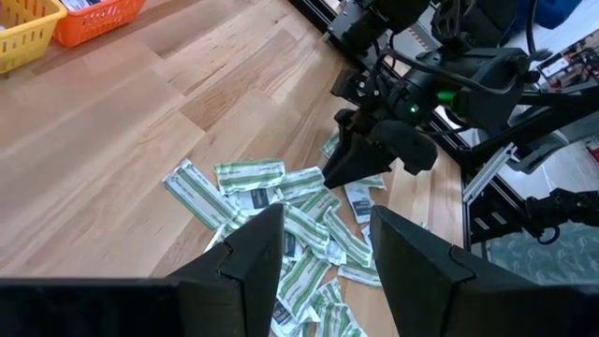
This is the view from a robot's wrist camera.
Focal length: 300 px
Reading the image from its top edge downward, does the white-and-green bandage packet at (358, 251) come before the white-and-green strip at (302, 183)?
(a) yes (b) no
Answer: b
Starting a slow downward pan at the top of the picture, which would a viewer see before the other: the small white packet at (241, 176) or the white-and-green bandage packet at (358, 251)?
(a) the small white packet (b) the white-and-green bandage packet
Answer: a
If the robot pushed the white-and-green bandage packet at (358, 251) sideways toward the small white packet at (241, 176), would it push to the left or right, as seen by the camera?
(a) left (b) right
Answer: a
